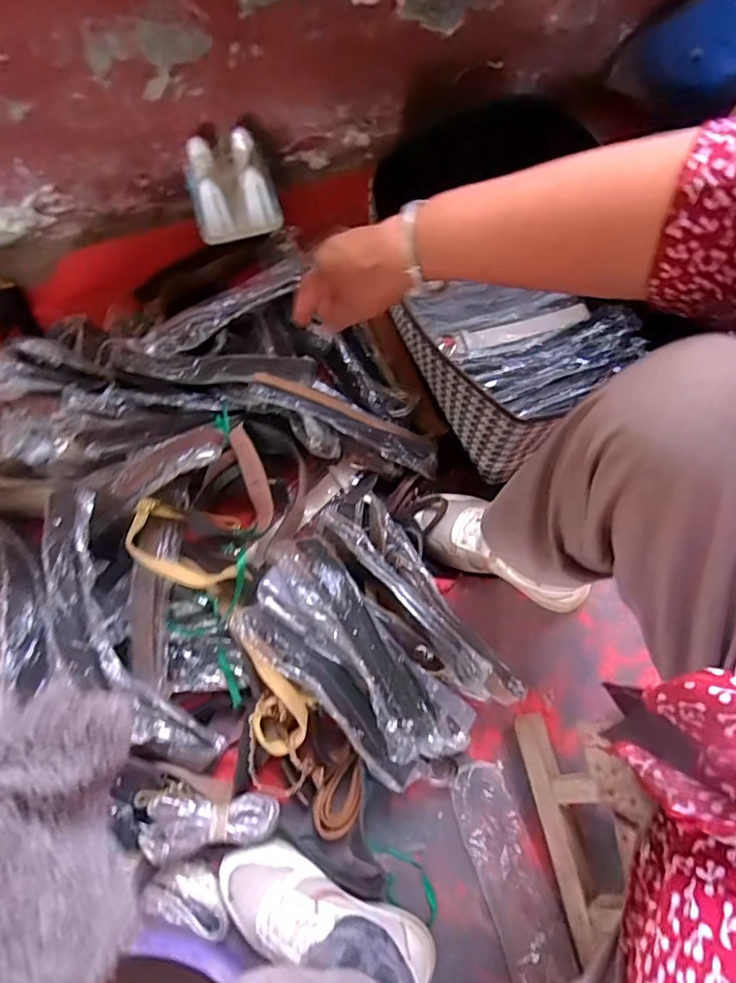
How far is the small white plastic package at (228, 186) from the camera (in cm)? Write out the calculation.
Opposite edges: (198, 135), (226, 244)
Physical size ≈ 16.3 cm
Apparent size = √((226 - 198)² + (244 - 135)²) = 113 px
Focal length ≈ 550 px
Depth = focal length · physical size / apparent size = 550 · 16.3 / 113 = 79.3 cm
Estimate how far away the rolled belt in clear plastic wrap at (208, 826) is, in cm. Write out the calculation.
Opposite edges: (139, 831), (275, 830)
Physical size ≈ 14.9 cm
Apparent size = √((275 - 139)² + (831 - 830)²) = 136 px
Depth = focal length · physical size / apparent size = 550 · 14.9 / 136 = 60.3 cm
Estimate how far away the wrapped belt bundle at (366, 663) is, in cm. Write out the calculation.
Opposite edges: (271, 558), (450, 757)
Physical size ≈ 29.6 cm
Apparent size = √((450 - 271)² + (757 - 558)²) = 268 px
Depth = focal length · physical size / apparent size = 550 · 29.6 / 268 = 60.7 cm
